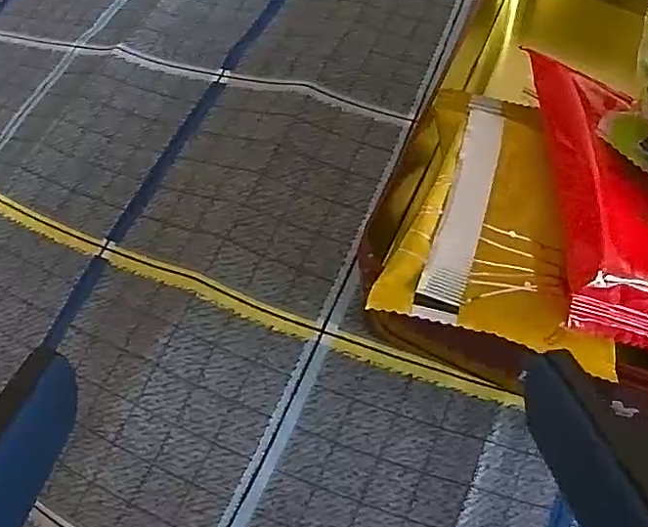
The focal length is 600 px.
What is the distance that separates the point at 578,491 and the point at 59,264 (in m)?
0.230

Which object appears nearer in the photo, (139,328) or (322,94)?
(139,328)

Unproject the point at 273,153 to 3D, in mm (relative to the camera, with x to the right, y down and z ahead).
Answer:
(-23, -49, 268)

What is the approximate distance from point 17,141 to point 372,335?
0.702 ft

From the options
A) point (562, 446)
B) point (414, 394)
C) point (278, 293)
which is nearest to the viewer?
point (562, 446)

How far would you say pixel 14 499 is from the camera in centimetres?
7.9

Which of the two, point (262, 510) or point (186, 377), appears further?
point (186, 377)

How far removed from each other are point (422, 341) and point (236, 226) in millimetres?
93

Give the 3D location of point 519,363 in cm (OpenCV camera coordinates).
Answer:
(6.1, 3.2, 18.0)

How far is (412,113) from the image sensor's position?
0.273 meters

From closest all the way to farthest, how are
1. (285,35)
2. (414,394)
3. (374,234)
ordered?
(374,234) → (414,394) → (285,35)

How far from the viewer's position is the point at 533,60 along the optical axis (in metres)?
0.193

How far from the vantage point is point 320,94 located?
0.927 feet

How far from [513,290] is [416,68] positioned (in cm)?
16.5

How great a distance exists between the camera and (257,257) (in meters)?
0.243

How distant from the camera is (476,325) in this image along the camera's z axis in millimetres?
154

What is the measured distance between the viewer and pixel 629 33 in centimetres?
28.7

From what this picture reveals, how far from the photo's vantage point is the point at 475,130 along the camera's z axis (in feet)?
0.612

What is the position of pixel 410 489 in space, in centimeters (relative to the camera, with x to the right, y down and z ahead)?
(2.9, 7.7, 19.4)

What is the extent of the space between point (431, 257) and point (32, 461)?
0.114m

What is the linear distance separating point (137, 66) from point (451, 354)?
8.89 inches

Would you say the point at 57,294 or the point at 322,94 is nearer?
the point at 57,294

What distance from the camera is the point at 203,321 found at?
231 mm
